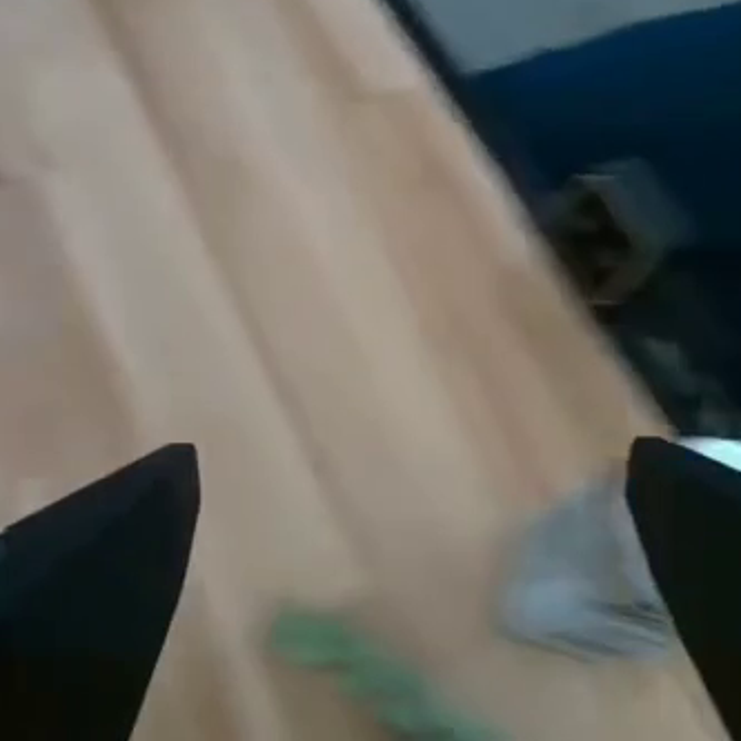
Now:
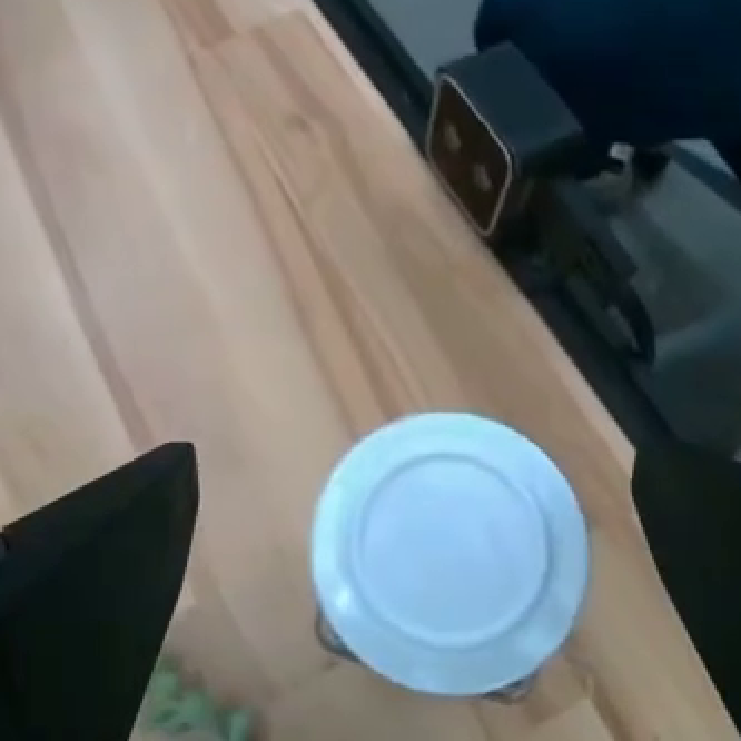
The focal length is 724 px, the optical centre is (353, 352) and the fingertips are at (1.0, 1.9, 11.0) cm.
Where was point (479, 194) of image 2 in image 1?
[596, 270]
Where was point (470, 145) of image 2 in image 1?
[601, 232]
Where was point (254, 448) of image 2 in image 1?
[404, 466]
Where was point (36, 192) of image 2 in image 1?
[194, 205]
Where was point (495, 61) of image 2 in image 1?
[632, 171]
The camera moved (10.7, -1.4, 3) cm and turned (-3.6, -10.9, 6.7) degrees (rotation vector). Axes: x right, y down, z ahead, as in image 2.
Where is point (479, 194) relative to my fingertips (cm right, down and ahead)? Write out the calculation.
Same point in image 1: (596, 270)
Lens distortion: small
Without the rotation = (596, 270) rotated by (3.6, 10.9, -6.7) degrees = (750, 175)
Shift in x = 750 - 479 = 271 px
Pixels from centre = 750 - 353 = 397 px
Depth = (focal length * move right - pixels from centre * move ahead) / shift = (724 * 10.7 - 397 * 3) / 271 = (7746.8 - 1191) / 271 = 6555.8 / 271 = 24.2 cm
Right of the camera = (x - centre x) * depth / focal length = (479 - 353) * 24.2 / 724 = 4.2 cm
Down from the camera = (y - centre y) * depth / focal length = (194 - 352) * 24.2 / 724 = -5.3 cm
From the fingertips = (right, down, depth) - fingertips = (4.2, -5.3, 24.2) - (1.0, 1.9, 11.0) = (3.2, -7.2, 13.2) cm
Would closing now pinch that exact spot? no
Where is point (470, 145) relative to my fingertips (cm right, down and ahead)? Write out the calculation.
Same point in image 1: (601, 232)
Lens distortion: small
Without the rotation = (601, 232) rotated by (3.6, 10.9, -6.7) degrees = (752, 132)
Shift in x = 752 - 470 = 282 px
Pixels from centre = 752 - 353 = 399 px
Depth = (focal length * move right - pixels from centre * move ahead) / shift = (724 * 10.7 - 399 * 3) / 282 = (7746.8 - 1197) / 282 = 6549.8 / 282 = 23.2 cm
Right of the camera = (x - centre x) * depth / focal length = (470 - 353) * 23.2 / 724 = 3.7 cm
Down from the camera = (y - centre y) * depth / focal length = (145 - 352) * 23.2 / 724 = -6.6 cm
From the fingertips = (right, down, depth) - fingertips = (3.7, -6.6, 23.2) - (1.0, 1.9, 11.0) = (2.7, -8.5, 12.2) cm
Would closing now pinch that exact spot? no
